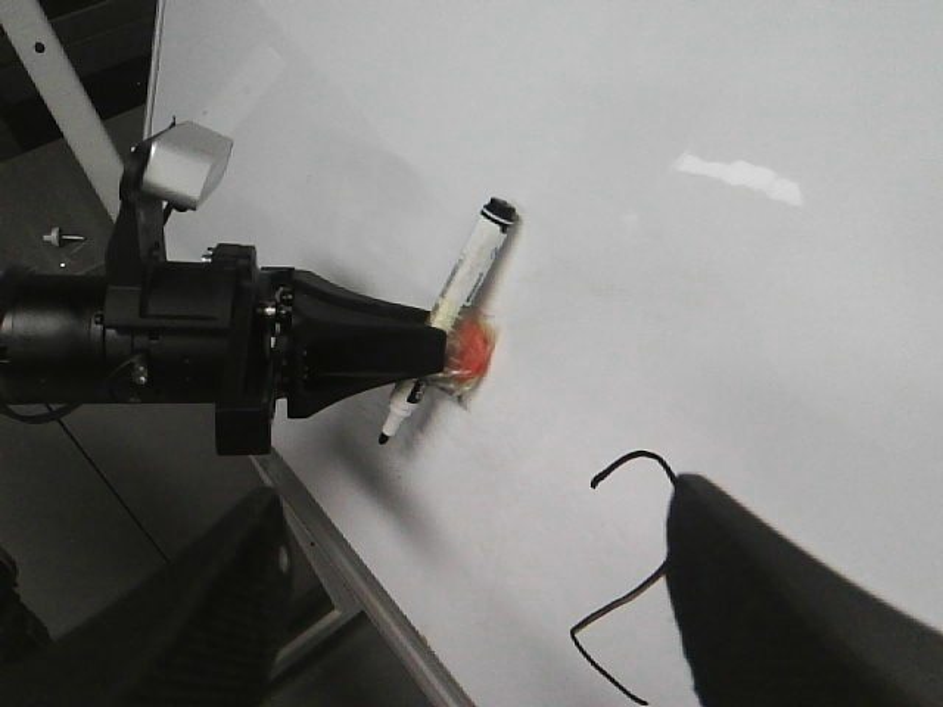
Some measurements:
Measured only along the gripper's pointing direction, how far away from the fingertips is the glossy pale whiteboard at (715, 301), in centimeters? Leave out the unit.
14.4
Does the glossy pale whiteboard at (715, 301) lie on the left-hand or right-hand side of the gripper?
right
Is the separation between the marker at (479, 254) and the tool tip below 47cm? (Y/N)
Y
